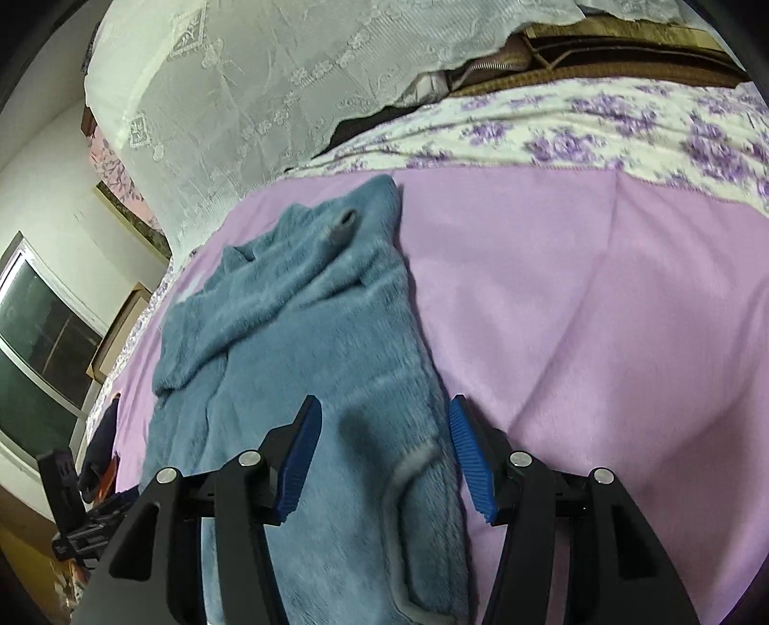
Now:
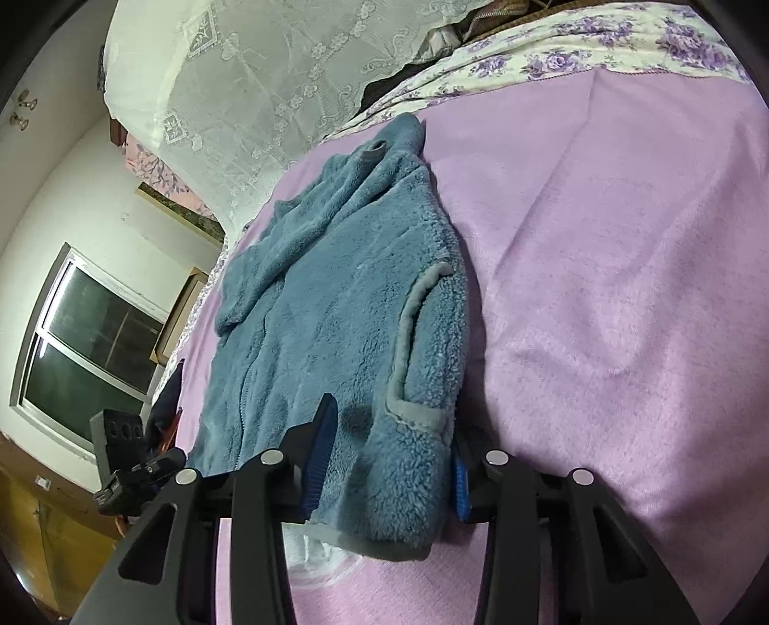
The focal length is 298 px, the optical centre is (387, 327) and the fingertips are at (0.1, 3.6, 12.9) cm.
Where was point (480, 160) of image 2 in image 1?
[473, 275]
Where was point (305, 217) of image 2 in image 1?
[256, 285]
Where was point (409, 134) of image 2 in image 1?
[384, 208]
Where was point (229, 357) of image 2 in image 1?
[169, 430]
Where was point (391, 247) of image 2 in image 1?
[362, 394]
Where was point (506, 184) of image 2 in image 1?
[507, 327]
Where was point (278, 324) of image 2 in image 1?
[222, 426]
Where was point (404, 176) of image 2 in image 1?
[378, 277]
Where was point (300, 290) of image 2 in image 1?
[247, 392]
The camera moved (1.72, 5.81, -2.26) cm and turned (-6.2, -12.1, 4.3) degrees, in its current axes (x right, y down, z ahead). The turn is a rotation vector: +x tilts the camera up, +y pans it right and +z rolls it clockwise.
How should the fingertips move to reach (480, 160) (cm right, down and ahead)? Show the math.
Match in image 1: (473, 275)
Lens distortion: too large to triangulate
Depth by eye: about 16.3 cm
Right of the camera: about 6.0 cm
Down from the camera: about -10.7 cm
From the fingertips = (right, down, depth) - fingertips = (6.0, -10.7, 16.3) - (0.1, 3.6, 12.9) = (5.9, -14.3, 3.4) cm
If I closed now, would that point be between the fingertips? no
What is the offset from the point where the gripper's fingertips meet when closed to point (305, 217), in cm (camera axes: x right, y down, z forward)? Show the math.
Match in image 1: (256, 285)
Lens distortion: too large to triangulate
Depth by eye: about 29.9 cm
Right of the camera: about -8.9 cm
Down from the camera: about -12.0 cm
From the fingertips = (right, down, depth) - fingertips = (-8.9, -12.0, 29.9) - (0.1, 3.6, 12.9) = (-9.0, -15.6, 17.0) cm
If I closed now, would that point be between the fingertips? no
